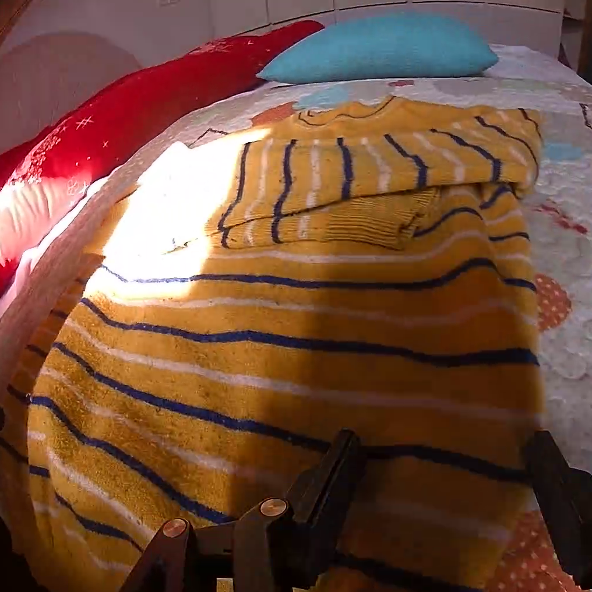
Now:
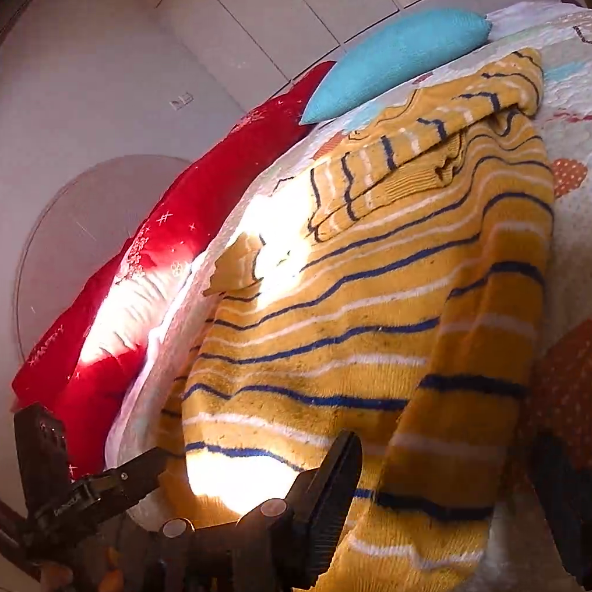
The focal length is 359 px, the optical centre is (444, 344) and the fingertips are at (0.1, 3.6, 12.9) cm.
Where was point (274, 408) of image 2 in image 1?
[144, 503]
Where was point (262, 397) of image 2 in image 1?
[127, 475]
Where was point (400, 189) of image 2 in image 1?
[345, 229]
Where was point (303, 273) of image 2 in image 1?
[195, 284]
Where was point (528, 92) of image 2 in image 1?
[532, 173]
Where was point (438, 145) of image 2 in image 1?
[409, 192]
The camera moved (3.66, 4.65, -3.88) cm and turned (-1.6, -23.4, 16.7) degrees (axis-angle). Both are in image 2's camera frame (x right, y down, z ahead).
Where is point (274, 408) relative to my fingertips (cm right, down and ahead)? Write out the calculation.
Match in image 1: (144, 503)
Lens distortion: too large to triangulate
Estimated depth ≈ 17.1 cm
Right of the camera ≈ -8.9 cm
Down from the camera ≈ 3.4 cm
Offset = (right, down, depth) − fingertips = (-8.9, 3.4, 17.1) − (0.1, 3.6, 12.9) = (-9.0, -0.2, 4.2) cm
Is that point where the fingertips would close? no
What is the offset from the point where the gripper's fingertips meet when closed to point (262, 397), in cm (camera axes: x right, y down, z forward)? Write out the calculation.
Match in image 1: (127, 475)
Lens distortion: too large to triangulate
Estimated depth ≈ 18.0 cm
Right of the camera ≈ -10.1 cm
Down from the camera ≈ 2.9 cm
Offset = (right, down, depth) − fingertips = (-10.1, 2.9, 18.0) − (0.1, 3.6, 12.9) = (-10.2, -0.7, 5.1) cm
Is that point where the fingertips would close? no
